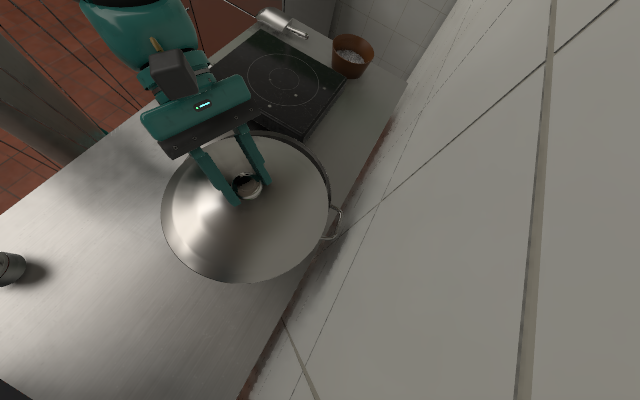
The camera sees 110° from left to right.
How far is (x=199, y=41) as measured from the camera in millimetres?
1496

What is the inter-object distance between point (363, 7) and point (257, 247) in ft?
6.016

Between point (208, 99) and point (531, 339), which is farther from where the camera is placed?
point (208, 99)

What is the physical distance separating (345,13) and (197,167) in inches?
70.69

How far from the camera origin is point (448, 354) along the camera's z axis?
0.076m

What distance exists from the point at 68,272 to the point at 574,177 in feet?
2.305

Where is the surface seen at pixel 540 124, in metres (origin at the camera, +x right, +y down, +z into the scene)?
(0.094, -0.032, 0.097)

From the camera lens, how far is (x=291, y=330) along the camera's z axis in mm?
394

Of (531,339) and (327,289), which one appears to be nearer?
(531,339)

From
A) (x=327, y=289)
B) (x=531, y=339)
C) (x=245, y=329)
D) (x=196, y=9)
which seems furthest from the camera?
(x=196, y=9)

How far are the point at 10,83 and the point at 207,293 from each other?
948mm

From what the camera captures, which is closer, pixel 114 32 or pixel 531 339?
pixel 531 339

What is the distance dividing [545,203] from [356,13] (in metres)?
1.958

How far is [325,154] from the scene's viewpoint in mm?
673

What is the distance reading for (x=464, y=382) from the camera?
6.6 cm

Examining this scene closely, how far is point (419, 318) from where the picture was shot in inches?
3.93

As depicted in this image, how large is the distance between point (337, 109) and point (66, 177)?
28.24 inches

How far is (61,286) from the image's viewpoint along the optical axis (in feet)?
1.434

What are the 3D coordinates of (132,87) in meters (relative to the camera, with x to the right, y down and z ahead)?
(-1.368, -0.821, 1.658)

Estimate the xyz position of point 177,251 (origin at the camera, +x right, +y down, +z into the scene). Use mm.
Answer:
(-188, 68, 299)

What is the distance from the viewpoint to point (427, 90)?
0.451 metres

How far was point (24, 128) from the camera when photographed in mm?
771

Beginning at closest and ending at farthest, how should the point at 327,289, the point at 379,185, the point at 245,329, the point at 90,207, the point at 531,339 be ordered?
the point at 531,339 → the point at 327,289 → the point at 379,185 → the point at 245,329 → the point at 90,207
